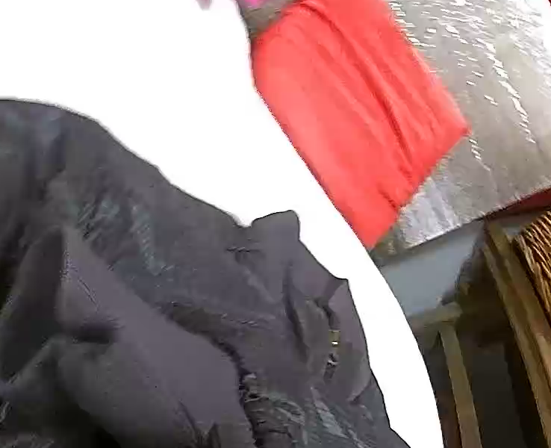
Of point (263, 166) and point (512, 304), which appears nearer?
point (263, 166)

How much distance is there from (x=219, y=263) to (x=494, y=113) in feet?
2.769

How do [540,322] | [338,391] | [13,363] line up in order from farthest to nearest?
1. [540,322]
2. [338,391]
3. [13,363]

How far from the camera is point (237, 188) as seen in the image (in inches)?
15.37

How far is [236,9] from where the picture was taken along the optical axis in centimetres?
51.2

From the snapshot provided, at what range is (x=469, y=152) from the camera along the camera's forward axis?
0.922m

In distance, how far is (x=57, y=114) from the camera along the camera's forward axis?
19.6 centimetres

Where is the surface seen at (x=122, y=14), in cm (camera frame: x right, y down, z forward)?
(-11.8, -18.7, 35.1)

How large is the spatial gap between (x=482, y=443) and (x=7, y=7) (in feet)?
3.810

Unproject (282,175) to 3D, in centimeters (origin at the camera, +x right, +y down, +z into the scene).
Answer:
(0.9, -5.3, 50.0)

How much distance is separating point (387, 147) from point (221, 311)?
604 millimetres

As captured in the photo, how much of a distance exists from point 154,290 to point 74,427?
0.101m

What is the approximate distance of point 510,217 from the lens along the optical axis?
96.2cm

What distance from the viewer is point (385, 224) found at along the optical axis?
0.800 metres

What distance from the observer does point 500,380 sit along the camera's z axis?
1.056m

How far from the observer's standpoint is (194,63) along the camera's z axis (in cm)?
40.4

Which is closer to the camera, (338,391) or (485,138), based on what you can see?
(338,391)

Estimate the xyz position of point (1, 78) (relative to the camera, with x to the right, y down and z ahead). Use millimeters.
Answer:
(-145, -90, 215)

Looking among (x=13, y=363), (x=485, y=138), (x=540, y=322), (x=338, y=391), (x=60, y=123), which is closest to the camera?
(x=13, y=363)

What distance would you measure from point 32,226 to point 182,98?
27.9 centimetres

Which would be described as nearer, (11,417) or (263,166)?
(11,417)

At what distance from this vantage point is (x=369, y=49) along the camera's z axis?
74.4cm

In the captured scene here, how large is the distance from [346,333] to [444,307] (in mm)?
894
